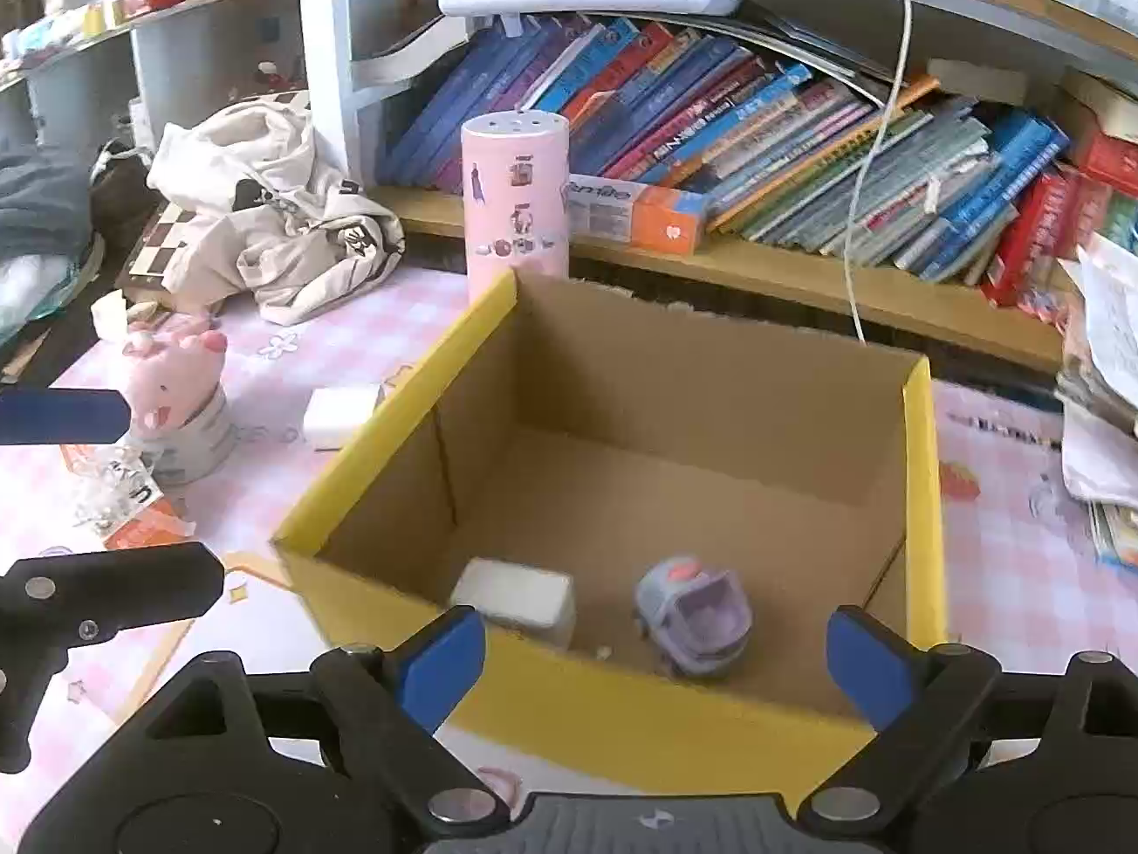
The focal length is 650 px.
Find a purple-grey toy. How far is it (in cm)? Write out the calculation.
Location: (694, 613)
Endpoints: (669, 558), (722, 672)
Size in pixels = √((722 - 669)² + (672 - 558)²) = 126 px
Real size ≈ 6.0 cm
Distance = focal length · real size / size in pixels = 650 · 6.0 / 126 = 31.0 cm
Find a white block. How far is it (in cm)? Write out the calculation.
Location: (517, 597)
Endpoints: (461, 573), (575, 616)
Size in pixels = √((575 - 461)² + (616 - 573)²) = 122 px
Real size ≈ 5.7 cm
Distance = focal length · real size / size in pixels = 650 · 5.7 / 122 = 30.4 cm
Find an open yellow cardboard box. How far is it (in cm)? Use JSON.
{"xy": [923, 491], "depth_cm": 25.7}
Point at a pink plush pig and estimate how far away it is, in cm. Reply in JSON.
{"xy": [173, 377], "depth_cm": 31.4}
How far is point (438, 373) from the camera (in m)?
0.298
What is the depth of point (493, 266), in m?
0.480
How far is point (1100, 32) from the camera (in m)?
0.297
